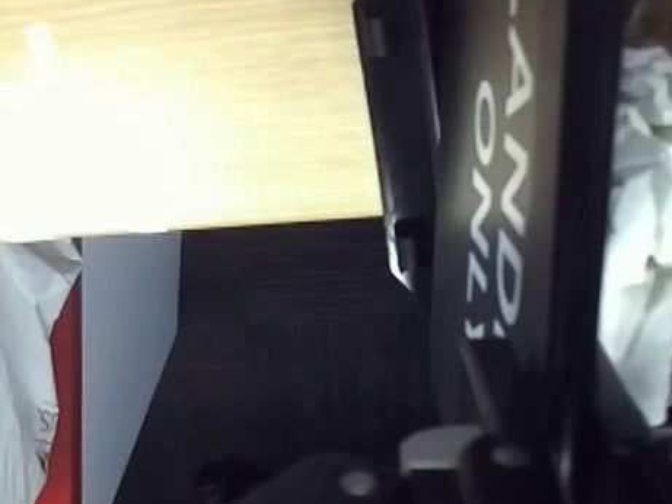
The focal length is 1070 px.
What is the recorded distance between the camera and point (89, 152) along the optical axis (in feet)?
1.745

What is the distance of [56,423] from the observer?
0.735 m

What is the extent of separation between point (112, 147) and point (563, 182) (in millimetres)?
418

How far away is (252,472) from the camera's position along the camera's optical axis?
4.751 ft

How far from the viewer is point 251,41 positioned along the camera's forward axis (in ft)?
1.666

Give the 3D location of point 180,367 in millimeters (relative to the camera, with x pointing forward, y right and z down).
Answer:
(1392, -203, 152)

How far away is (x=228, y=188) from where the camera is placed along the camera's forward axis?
0.539 metres

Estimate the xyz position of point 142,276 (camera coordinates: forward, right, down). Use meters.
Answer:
(1.087, -0.197, 0.025)

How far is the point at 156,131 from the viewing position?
52.7 centimetres

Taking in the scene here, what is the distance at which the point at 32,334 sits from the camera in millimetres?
689

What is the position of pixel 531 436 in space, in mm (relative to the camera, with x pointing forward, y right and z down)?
(136, 25, 24)

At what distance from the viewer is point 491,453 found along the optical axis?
127mm

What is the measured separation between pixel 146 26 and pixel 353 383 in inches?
36.68

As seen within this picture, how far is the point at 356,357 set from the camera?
1.374 m
